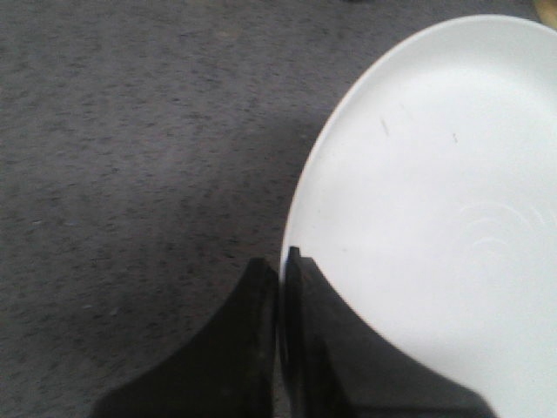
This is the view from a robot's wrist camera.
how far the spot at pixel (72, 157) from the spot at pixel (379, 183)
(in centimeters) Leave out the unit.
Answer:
18.6
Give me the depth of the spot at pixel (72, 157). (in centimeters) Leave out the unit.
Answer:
25.4
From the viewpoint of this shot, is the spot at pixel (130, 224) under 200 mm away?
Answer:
nope
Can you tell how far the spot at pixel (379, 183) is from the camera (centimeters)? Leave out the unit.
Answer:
16.0
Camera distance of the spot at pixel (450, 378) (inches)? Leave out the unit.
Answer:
6.4
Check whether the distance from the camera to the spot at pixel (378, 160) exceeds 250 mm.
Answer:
nope
